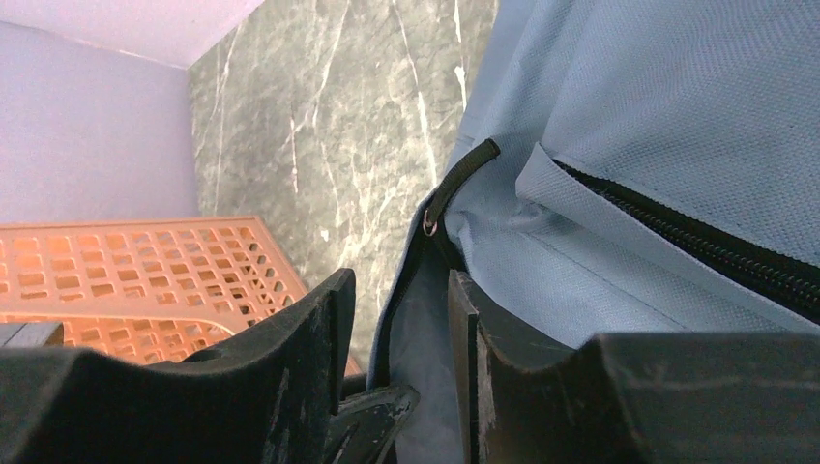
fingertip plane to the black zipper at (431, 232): 5 cm
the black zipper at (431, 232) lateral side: right
